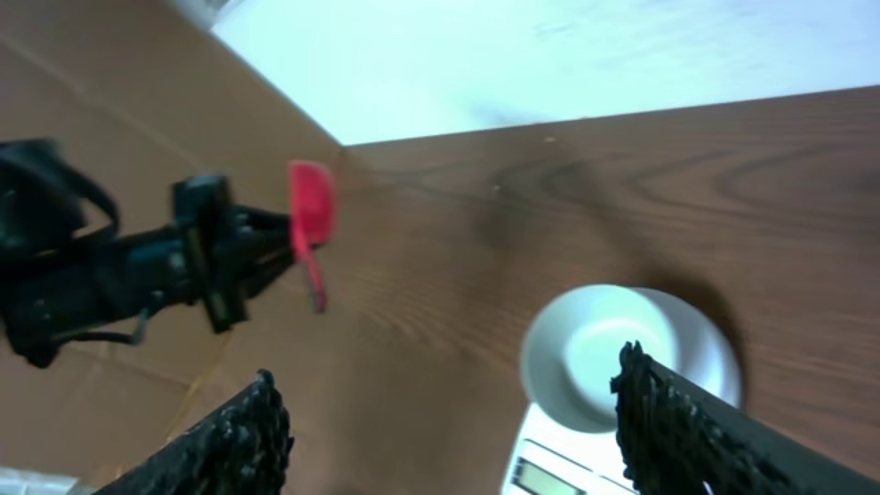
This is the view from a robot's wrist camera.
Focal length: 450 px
Within 4.8 centimetres, is the end effector aimed at the red scoop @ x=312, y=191? (yes/no) Answer: no
